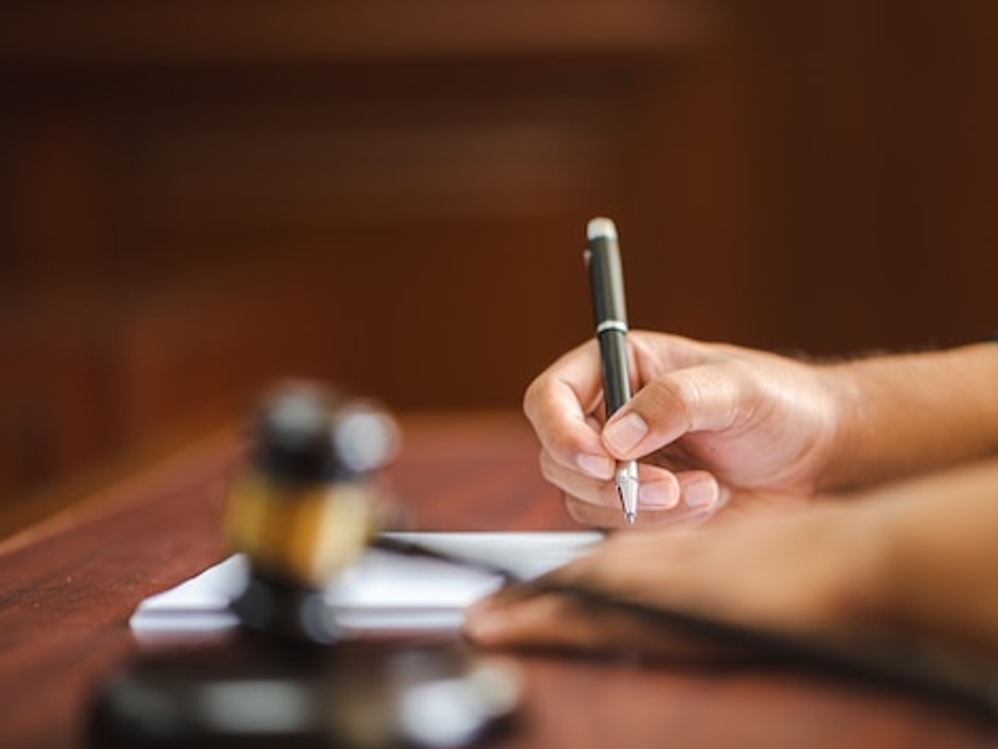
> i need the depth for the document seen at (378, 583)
126.5 centimeters
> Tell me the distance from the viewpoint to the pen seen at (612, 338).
148.8 centimeters
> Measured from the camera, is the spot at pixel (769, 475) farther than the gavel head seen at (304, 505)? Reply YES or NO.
YES
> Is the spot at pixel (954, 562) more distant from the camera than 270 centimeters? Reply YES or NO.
NO
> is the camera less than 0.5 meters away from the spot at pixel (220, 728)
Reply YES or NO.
NO
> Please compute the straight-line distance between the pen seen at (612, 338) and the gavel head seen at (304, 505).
46.3 centimeters
